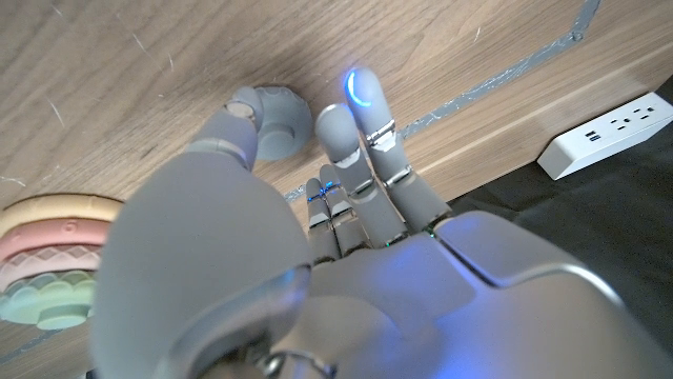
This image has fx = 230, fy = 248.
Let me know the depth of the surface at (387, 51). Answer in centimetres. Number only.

16.8

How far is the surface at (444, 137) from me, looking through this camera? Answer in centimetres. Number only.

27.6

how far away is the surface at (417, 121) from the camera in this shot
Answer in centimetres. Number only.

23.9

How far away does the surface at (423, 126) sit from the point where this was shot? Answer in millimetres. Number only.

248

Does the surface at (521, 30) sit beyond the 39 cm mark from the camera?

no

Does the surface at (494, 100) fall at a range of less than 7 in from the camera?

no

